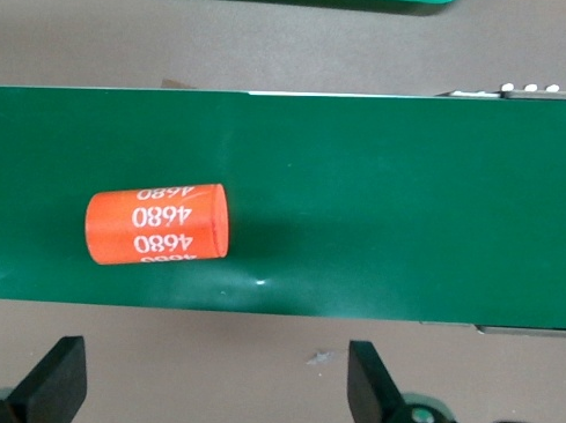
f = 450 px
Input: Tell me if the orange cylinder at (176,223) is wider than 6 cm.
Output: no
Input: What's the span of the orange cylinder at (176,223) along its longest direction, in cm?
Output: Approximately 8.7 cm.
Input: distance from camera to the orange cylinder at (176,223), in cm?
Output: Somewhere near 26.8 cm.
